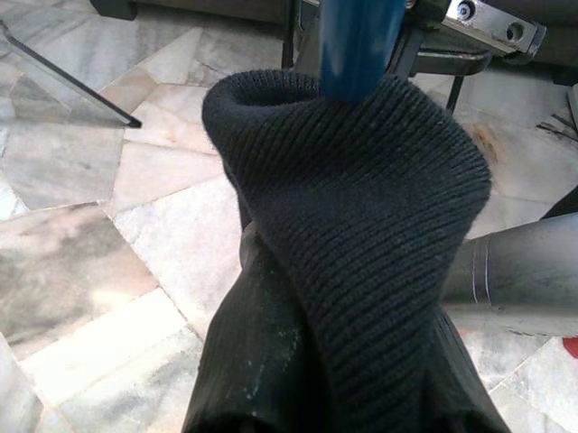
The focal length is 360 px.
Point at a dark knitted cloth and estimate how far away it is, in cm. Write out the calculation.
Location: (364, 194)
Endpoints: (284, 270), (490, 184)
Span in the image = √((490 − 284)² + (270 − 184)²) = 223 px
True span ≈ 3.8 cm
Depth = focal length × true span / span in the image = 360 × 3.8 / 223 = 6.1 cm
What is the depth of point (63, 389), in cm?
69.9
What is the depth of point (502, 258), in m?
0.277
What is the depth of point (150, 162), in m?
0.951
